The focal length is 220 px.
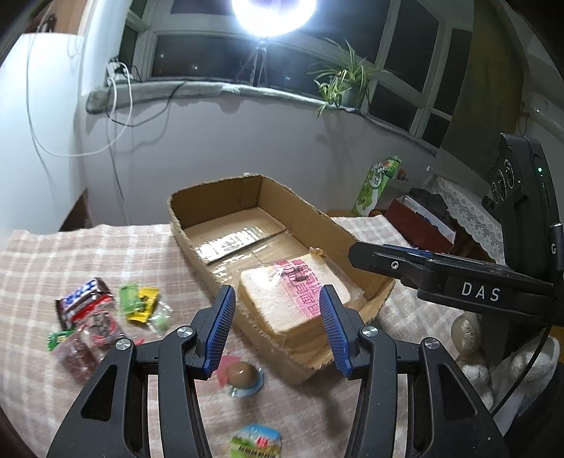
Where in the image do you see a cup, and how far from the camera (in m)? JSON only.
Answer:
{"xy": [243, 375], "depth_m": 0.156}

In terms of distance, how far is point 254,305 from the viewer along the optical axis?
0.189m

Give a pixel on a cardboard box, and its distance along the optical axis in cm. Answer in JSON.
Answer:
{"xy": [317, 227], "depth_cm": 29.9}

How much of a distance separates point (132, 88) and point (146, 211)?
422 mm

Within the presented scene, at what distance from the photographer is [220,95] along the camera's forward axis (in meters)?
0.508

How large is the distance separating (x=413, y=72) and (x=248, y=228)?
2087mm

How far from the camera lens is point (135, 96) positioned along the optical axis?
0.413 meters

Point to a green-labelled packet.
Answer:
(256, 442)

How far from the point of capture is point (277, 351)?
0.456 ft

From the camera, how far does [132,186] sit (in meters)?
0.585

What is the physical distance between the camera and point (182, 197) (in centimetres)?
26.3

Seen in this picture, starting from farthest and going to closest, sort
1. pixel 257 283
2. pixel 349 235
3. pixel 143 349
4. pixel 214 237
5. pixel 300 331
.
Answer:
pixel 214 237
pixel 349 235
pixel 257 283
pixel 300 331
pixel 143 349

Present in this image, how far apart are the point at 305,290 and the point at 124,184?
677 mm

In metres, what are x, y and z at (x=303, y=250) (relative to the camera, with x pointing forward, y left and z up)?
(0.315, -0.037, -0.023)

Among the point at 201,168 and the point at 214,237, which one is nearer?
the point at 214,237

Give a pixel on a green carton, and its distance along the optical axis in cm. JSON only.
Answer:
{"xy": [377, 183], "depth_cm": 82.5}

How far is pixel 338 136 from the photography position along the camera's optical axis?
27.94 inches

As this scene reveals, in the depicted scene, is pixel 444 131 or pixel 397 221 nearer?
pixel 397 221

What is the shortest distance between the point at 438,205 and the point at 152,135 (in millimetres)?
1268

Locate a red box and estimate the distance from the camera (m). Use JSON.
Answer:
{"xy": [420, 222], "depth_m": 0.685}

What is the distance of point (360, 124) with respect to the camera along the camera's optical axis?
0.697 meters

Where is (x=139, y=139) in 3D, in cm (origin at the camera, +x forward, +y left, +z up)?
(50.4, 41.2, 28.2)
